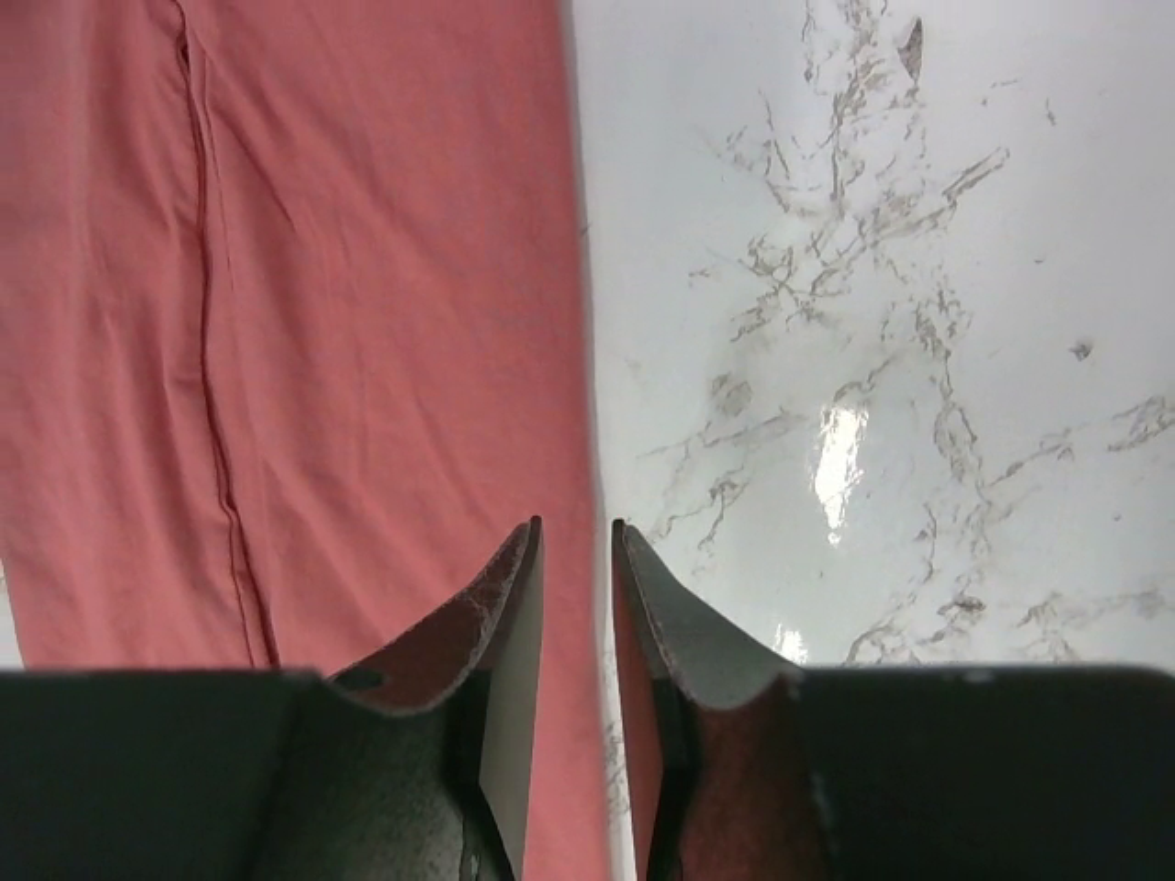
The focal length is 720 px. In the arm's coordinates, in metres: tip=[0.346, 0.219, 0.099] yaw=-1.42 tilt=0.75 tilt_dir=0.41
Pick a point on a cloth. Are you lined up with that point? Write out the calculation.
Cloth: pixel (296, 362)
Spot straight below the gripper: (638, 467)
Offset right in the picture ≈ -0.117 m
Offset up in the picture ≈ 0.034 m
Picture right, in the arm's axes = (cos(yaw), sin(yaw)) = (cos(-1.42), sin(-1.42)) = (0.150, -0.989)
Picture up, in the arm's axes = (-sin(yaw), cos(yaw)) = (0.989, 0.150)
Move = offset right * picture right + offset up * picture up = -0.117 * (0.150, -0.989) + 0.034 * (0.989, 0.150) = (0.016, 0.121) m
Goal = tip + move = (0.346, 0.219) + (0.016, 0.121) = (0.362, 0.340) m
Distance to move = sqrt(0.016^2 + 0.121^2) = 0.122 m
Lined up (within 0.02 m)? 0.122 >= 0.02, so no
